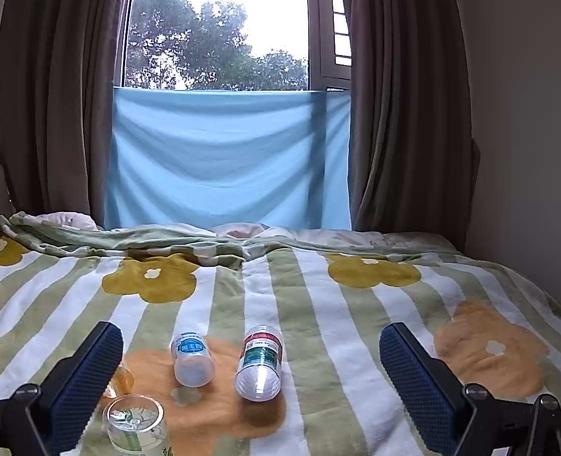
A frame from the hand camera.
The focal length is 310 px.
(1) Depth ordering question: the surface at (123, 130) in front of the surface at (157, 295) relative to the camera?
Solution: No
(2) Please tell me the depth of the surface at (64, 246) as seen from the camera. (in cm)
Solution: Its depth is about 76cm.
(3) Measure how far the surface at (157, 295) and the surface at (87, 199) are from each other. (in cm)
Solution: Around 70cm, point to point.
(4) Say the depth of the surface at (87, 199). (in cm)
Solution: I'd estimate 105cm.
